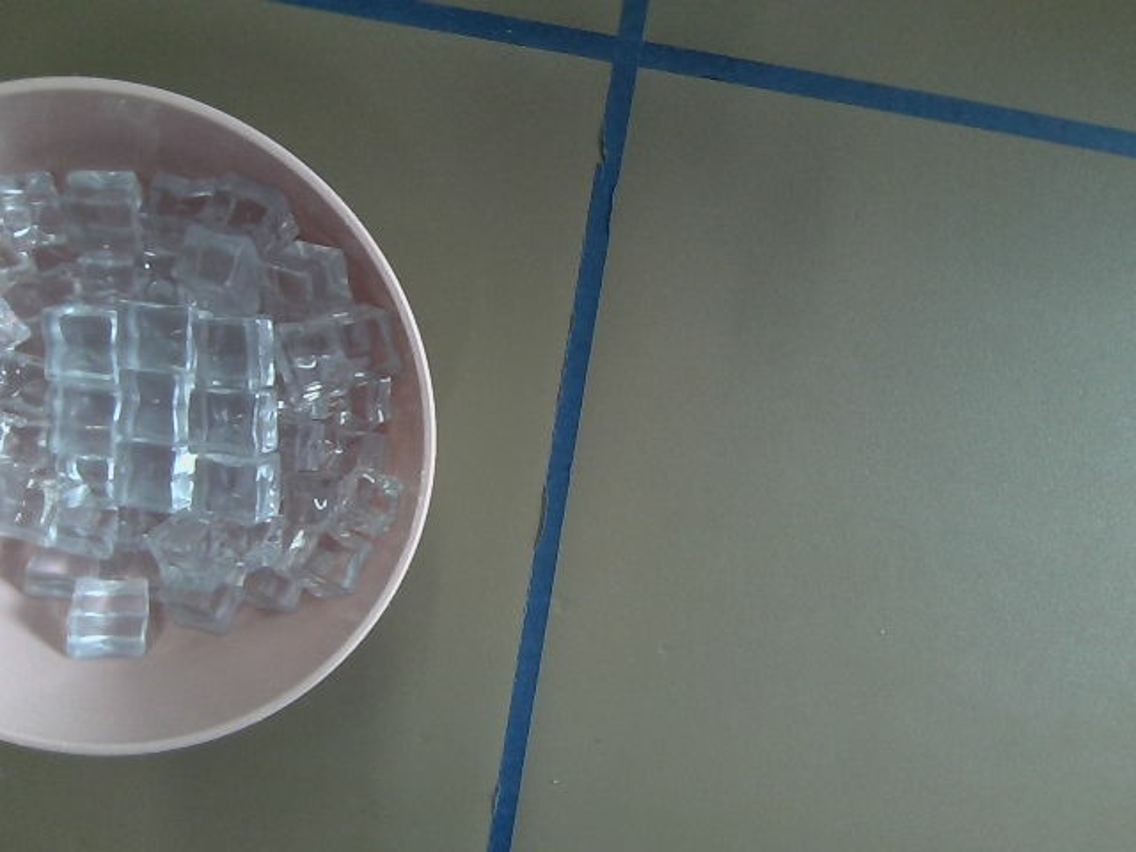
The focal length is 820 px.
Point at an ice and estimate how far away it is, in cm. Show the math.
Position in the image: (109, 616)
Edge pixels: (107, 579), (107, 655)
Size in the image = 655 - 579 = 76 px
Actual size ≈ 2.7 cm
Depth = focal length × actual size / size in the image = 820 × 2.7 / 76 = 29.1 cm
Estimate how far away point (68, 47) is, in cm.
31.7
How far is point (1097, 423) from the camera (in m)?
0.354
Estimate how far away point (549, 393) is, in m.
0.341
